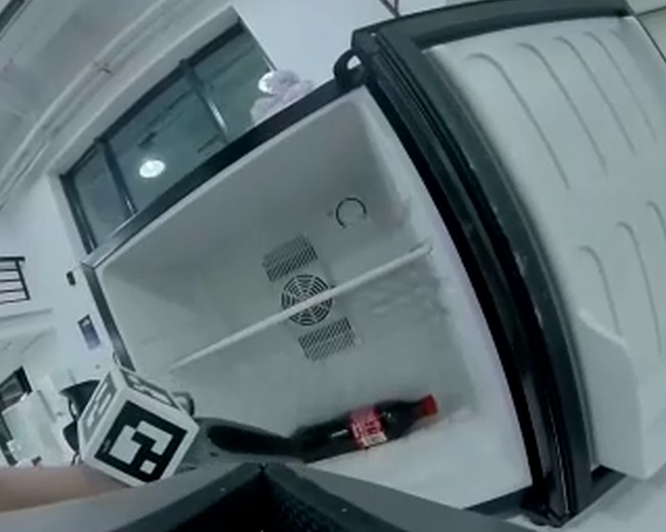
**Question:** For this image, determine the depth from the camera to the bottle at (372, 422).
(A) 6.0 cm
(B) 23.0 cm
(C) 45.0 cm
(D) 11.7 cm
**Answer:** (C)

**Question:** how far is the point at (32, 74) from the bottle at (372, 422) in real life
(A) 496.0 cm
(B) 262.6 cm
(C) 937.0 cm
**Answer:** (A)

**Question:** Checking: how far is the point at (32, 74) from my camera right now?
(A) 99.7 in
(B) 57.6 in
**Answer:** (A)

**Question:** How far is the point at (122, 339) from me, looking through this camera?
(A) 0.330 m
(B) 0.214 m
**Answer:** (A)

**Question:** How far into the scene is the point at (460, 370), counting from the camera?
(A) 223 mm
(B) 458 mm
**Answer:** (B)

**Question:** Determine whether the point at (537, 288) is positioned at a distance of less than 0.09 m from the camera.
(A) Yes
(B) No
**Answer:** (B)

